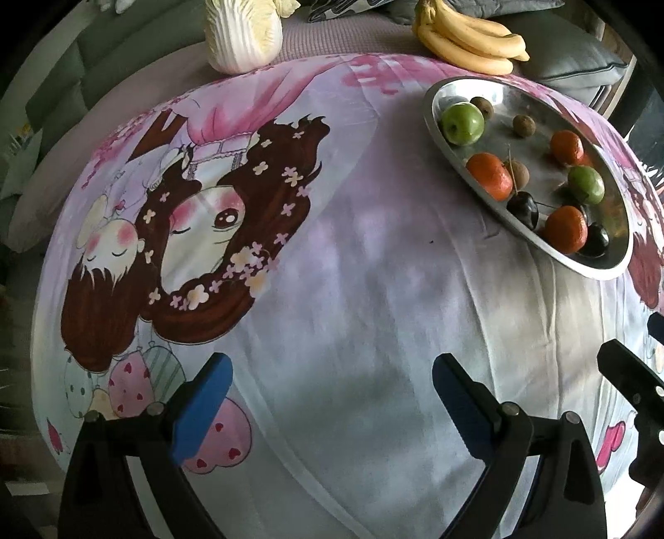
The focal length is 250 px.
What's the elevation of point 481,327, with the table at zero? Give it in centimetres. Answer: 0.0 cm
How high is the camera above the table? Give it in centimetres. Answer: 14.3 cm
